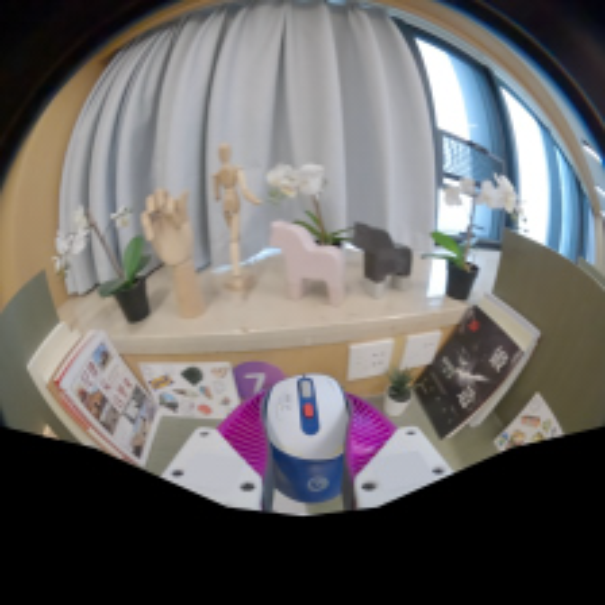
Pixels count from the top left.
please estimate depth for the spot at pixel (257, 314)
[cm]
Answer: Around 43.4 cm.
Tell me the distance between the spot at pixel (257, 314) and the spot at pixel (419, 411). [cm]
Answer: Around 41.0 cm.
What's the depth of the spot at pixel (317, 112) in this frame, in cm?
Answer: Around 53.3 cm.
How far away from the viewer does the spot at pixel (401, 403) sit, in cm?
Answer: Around 41.4 cm.
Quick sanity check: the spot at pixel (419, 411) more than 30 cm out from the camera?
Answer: Yes.
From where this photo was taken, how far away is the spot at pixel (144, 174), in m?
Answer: Around 0.579 m.
